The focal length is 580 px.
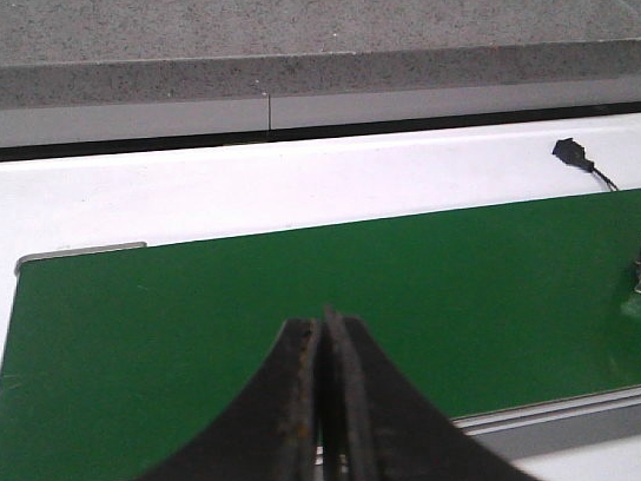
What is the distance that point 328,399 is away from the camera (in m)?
0.110

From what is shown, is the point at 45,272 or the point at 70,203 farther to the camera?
the point at 70,203

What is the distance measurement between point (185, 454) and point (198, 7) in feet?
1.798

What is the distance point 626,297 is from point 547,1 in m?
0.364

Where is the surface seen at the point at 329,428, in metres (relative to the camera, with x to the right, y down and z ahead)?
(0.002, 0.034, 0.108)

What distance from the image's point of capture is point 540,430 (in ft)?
1.087

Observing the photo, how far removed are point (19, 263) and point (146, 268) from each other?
7.8 cm

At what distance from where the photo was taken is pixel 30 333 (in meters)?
0.328

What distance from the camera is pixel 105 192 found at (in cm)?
50.4

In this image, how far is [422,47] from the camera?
1.691 ft

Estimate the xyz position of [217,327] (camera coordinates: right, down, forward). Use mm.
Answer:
(-60, 50, 336)

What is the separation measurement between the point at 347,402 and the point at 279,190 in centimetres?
44.1

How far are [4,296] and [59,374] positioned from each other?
0.481ft

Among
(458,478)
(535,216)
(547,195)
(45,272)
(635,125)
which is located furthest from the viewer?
(635,125)

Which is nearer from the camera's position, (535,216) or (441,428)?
(441,428)

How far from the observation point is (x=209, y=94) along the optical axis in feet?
1.682

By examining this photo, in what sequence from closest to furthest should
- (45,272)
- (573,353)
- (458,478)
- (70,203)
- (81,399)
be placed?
(458,478), (81,399), (573,353), (45,272), (70,203)

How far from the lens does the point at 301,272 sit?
36.7 cm

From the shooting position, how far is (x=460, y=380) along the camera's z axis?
31.9 centimetres

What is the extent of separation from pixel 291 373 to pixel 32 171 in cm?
50.2

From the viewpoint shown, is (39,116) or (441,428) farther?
(39,116)

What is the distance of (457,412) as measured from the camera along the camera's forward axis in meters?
0.307

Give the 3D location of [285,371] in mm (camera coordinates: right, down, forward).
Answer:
(-5, 21, 92)
